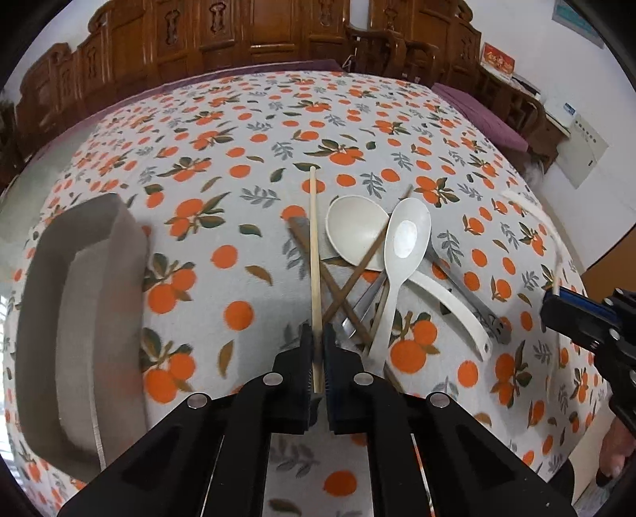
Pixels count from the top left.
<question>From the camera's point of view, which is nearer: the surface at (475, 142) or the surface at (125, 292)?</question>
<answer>the surface at (125, 292)</answer>
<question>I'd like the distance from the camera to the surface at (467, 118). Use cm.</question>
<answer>roughly 61.9 centimeters</answer>
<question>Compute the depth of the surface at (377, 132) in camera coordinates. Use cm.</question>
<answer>roughly 29.1 centimeters</answer>
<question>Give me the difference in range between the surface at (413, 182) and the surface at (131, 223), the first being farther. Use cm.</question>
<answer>roughly 9.6 centimeters</answer>
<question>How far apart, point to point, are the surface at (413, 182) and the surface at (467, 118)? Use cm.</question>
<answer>roughly 71.8 centimeters</answer>
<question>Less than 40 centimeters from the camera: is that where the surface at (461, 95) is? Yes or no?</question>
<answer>no</answer>
